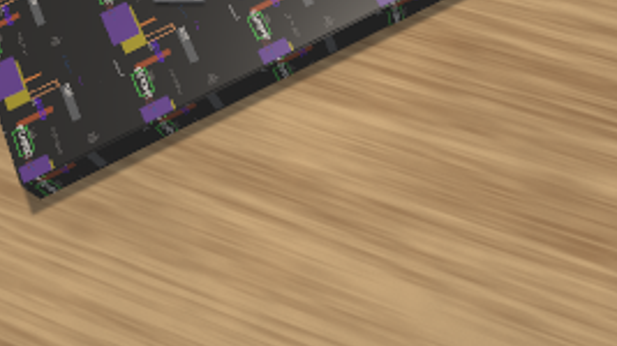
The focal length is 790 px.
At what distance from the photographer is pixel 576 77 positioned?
14.61 inches

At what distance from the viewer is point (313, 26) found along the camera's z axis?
39.5cm

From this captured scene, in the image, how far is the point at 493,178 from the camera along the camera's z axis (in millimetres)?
361

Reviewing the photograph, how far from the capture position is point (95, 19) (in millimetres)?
427

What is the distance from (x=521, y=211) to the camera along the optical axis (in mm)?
352

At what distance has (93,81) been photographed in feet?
1.349
